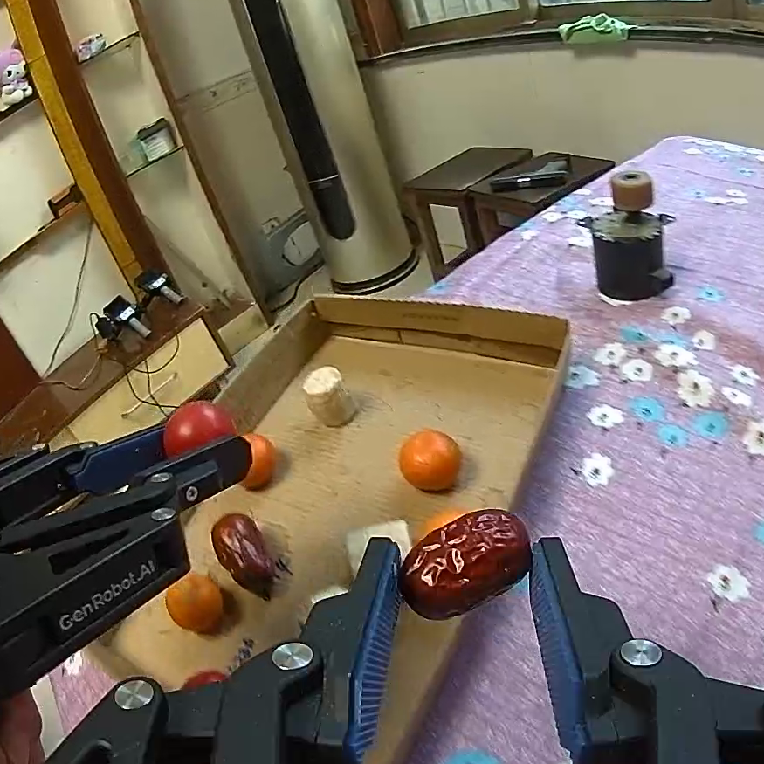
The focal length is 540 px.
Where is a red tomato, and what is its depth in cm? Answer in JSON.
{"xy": [196, 423], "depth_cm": 18.9}
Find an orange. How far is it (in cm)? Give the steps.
Position in the image: (430, 458)
Opposite edges: (399, 460), (461, 460)
Size in the image = 461 - 399 = 62 px
True size ≈ 3.3 cm
Distance from the camera = focal length * true size / size in the image = 540 * 3.3 / 62 = 28.7 cm
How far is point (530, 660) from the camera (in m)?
0.224
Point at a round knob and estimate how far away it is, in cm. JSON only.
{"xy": [633, 194], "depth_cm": 35.9}
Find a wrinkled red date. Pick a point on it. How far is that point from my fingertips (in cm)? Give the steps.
Where the fingertips would meet: at (465, 564), depth ≈ 12.9 cm
Wrinkled red date: at (473, 556), depth ≈ 11.7 cm
Ahead = object depth - fingertip depth = 11.7 - 12.9 = -1.2 cm
Right of the fingertips ≈ 0.2 cm
Down from the fingertips ≈ -0.5 cm
Total distance = sqrt(ahead^2 + right^2 + down^2) = sqrt((-1.2)^2 + 0.2^2 + (-0.5)^2) = 1.3 cm
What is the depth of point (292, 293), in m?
2.233
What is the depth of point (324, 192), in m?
1.801
